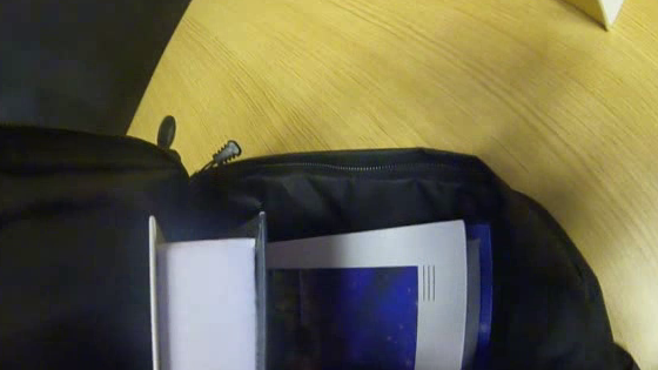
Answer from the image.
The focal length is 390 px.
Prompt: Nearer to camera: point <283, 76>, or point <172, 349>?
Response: point <172, 349>

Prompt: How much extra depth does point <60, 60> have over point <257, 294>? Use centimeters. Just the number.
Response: 29.1

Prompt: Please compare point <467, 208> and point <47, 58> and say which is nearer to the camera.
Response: point <467, 208>

